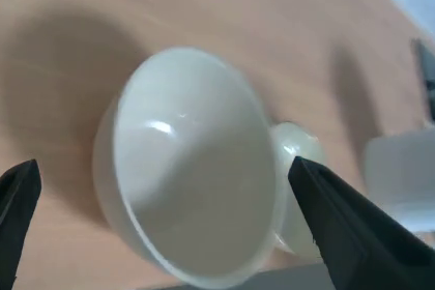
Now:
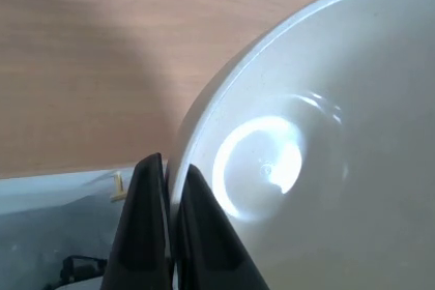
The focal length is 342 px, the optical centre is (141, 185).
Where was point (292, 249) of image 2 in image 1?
out of view
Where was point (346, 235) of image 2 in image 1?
out of view
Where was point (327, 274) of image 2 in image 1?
out of view
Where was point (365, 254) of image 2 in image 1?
out of view
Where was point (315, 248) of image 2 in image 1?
out of view
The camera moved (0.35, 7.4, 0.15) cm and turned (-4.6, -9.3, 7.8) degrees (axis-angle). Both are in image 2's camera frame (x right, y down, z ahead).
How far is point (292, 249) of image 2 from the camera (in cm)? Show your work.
In image 1: out of view, so can't triangulate
Depth ≈ 17.8 cm
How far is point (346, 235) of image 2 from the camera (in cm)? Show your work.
In image 1: out of view, so can't triangulate
Depth ≈ 17.5 cm
